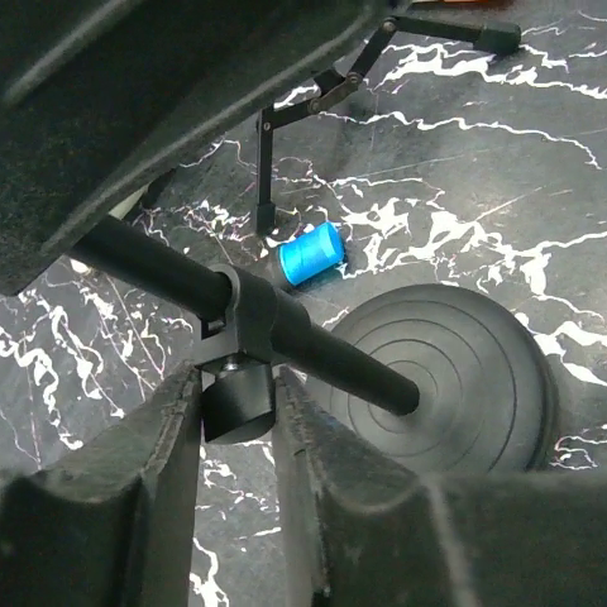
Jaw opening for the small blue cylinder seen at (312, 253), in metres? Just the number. 0.024
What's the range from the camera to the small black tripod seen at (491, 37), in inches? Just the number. 11.1
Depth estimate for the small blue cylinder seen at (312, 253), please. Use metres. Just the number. 0.300
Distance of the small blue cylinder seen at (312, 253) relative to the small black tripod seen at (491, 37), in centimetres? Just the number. 14.5
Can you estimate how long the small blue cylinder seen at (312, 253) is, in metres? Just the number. 0.036
